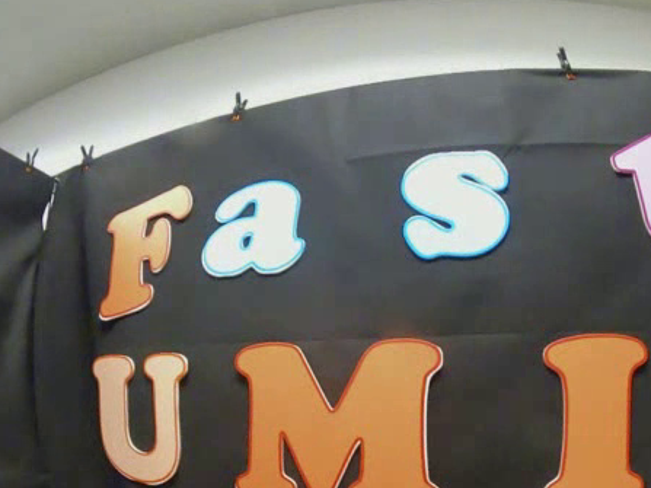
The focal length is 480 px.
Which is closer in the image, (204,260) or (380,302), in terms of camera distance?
(380,302)

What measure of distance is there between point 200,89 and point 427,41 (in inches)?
34.53

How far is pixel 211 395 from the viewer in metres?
0.87

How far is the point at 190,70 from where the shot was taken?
6.129 feet

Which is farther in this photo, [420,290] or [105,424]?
[105,424]

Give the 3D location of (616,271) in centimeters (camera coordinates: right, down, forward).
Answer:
(50.9, 2.8, 71.6)

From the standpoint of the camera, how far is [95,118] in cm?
191.4

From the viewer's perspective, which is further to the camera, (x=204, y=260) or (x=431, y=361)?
(x=204, y=260)

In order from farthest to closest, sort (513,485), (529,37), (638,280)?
(529,37)
(638,280)
(513,485)

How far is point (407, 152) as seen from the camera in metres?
0.98

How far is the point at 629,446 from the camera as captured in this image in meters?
0.57

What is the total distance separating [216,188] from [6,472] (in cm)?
99.9

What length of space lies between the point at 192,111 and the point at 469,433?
5.139ft

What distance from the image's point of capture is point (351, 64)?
159.5cm

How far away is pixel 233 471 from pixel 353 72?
1444 millimetres

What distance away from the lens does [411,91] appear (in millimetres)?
1079

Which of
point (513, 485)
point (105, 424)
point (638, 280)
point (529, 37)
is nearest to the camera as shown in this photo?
point (513, 485)

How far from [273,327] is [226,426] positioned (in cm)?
23.8

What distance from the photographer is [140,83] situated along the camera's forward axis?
6.399 feet

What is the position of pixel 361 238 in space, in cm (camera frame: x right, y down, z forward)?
(7.0, -1.4, 91.2)

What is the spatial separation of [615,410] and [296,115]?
1016 mm

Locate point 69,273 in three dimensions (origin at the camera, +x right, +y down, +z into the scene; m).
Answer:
(-0.757, 0.055, 1.247)

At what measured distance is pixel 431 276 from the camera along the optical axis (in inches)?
32.37
